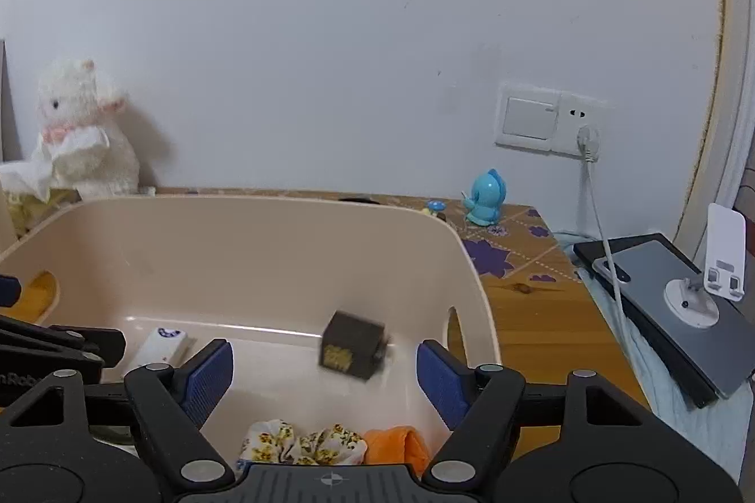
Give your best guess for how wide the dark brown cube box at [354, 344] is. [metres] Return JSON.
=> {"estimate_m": 0.051}
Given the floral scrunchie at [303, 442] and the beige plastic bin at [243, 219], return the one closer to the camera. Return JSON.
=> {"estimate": "floral scrunchie"}
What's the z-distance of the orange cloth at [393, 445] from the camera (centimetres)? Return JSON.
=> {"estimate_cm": 23.1}
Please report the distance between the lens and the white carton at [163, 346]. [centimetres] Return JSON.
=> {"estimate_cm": 31.1}
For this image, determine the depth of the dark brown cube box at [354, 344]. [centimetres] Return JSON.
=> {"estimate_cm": 30.0}
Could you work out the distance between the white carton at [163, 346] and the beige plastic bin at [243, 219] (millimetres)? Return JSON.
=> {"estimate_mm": 120}
